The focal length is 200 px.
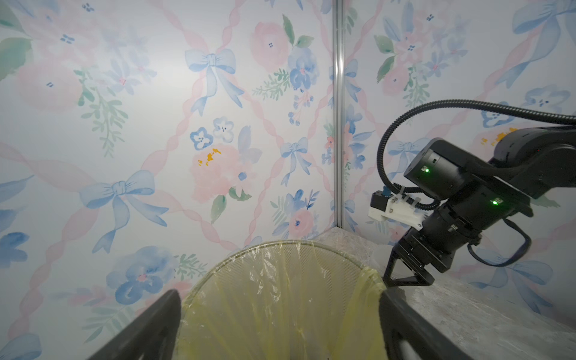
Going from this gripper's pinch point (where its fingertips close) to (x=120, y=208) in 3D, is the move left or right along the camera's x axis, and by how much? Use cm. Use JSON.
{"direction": "left", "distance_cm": 39.3}

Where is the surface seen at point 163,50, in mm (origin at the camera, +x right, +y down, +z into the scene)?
(-294, -307, 493)

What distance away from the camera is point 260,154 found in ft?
2.31

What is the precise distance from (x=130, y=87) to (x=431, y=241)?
672 mm

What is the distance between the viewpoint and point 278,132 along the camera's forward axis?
28.66 inches

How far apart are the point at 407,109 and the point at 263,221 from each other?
0.62 meters

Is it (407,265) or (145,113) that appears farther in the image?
(145,113)

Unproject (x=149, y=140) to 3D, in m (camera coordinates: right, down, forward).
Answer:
(-0.335, -0.101, 0.501)

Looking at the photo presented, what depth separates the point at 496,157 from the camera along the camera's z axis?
0.27m

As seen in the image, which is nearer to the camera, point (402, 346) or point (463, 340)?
point (402, 346)

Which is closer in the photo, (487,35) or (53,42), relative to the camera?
(53,42)

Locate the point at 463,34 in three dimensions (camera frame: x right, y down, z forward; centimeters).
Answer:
(47.7, -37.0, 53.3)

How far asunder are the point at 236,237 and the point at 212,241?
0.08 m

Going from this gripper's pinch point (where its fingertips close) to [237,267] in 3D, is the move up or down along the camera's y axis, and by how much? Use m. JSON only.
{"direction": "down", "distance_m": 0.077}

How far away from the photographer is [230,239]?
68.5cm

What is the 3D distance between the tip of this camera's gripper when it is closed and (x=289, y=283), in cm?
28.9

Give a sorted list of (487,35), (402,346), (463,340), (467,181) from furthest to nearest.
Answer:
(487,35), (463,340), (467,181), (402,346)

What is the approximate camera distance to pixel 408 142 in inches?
27.27

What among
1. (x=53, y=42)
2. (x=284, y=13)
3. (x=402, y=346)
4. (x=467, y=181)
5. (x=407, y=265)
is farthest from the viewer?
(x=284, y=13)

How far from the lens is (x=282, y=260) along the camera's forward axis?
1.197 ft

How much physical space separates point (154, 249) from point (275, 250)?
38.0 cm

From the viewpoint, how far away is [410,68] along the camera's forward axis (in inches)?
25.23

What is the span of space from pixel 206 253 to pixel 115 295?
228 millimetres

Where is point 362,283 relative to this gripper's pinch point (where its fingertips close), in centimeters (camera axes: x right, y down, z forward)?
(11.9, 9.1, 20.9)

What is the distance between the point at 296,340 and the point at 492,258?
0.63m

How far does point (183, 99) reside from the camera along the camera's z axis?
535mm

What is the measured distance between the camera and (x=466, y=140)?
57.4 cm
